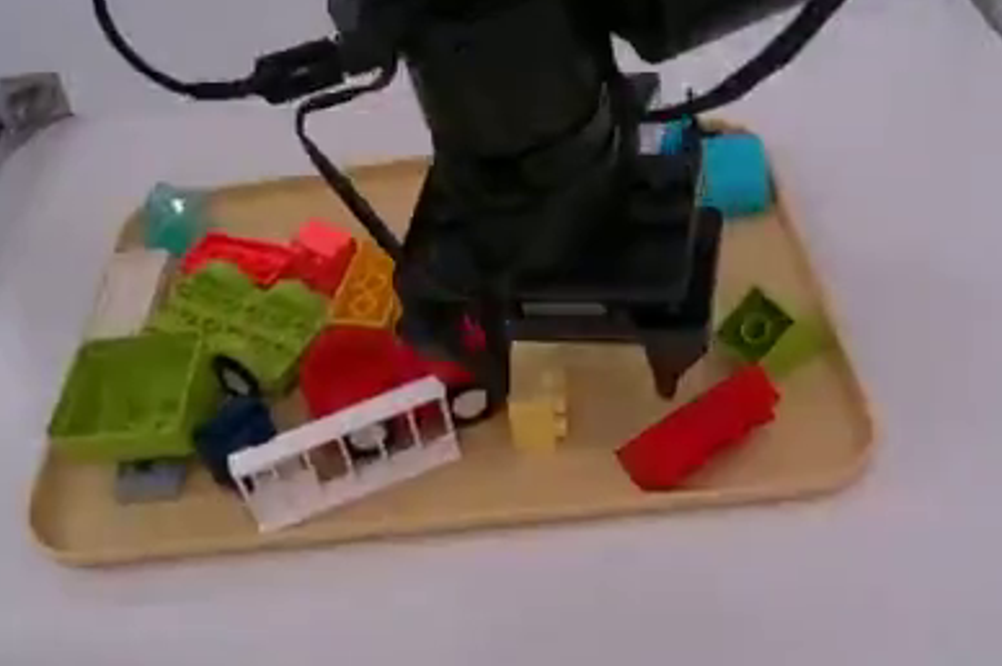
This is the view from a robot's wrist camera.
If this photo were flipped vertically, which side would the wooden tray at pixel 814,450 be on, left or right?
right
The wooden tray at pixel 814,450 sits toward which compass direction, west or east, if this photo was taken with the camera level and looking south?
west
